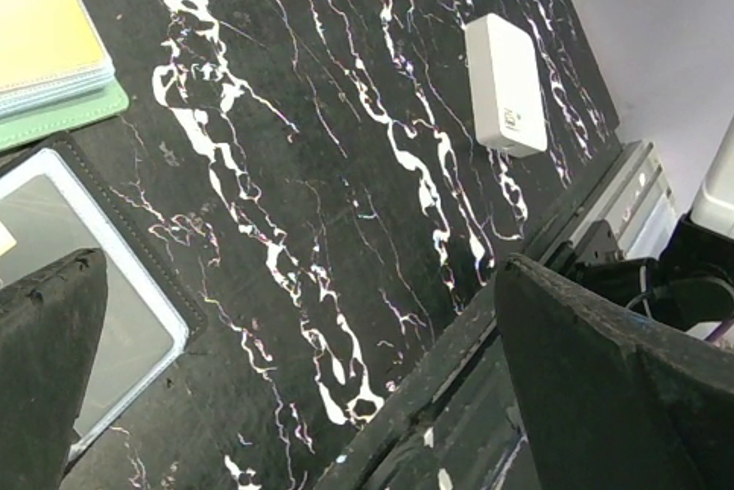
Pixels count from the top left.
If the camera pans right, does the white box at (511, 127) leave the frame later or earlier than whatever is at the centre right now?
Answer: later
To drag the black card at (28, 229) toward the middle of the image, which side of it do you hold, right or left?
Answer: right
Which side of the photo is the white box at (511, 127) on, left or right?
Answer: right
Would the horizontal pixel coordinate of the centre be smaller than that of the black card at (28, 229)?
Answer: no
